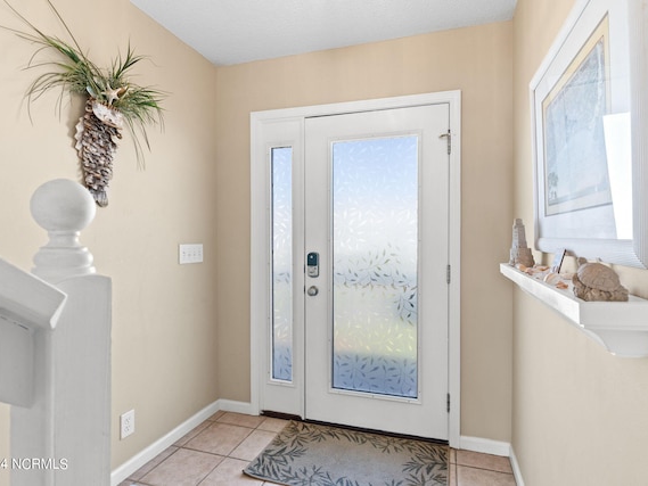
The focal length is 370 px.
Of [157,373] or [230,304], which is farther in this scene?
[230,304]

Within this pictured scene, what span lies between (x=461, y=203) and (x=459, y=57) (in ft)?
2.83

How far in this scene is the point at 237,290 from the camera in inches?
104

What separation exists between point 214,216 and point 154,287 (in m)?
0.71

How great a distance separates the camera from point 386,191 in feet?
7.60

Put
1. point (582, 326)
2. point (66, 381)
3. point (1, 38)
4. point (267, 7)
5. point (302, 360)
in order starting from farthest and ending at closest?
point (302, 360), point (267, 7), point (1, 38), point (582, 326), point (66, 381)

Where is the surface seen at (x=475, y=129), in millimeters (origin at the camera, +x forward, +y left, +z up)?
(2162, -887, 666)

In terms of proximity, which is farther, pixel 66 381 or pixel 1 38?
pixel 1 38

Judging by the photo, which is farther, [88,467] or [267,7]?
[267,7]

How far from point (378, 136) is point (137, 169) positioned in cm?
141

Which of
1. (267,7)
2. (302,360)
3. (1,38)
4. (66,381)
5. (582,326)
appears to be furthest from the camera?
(302,360)

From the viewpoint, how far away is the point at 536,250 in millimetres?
1534

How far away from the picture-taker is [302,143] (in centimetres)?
248

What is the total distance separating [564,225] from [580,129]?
30 cm

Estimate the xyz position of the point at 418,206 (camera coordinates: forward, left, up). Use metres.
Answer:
(2.25, -0.57, 0.22)

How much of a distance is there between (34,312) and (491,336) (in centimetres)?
219

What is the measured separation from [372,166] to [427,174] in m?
0.34

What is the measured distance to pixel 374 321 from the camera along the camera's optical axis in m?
2.35

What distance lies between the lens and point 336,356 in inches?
95.5

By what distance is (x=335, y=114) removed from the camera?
2411 mm

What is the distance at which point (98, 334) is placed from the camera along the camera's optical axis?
0.56 metres

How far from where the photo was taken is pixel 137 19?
6.74 feet

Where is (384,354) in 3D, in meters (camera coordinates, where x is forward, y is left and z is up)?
(2.33, -0.38, -0.70)
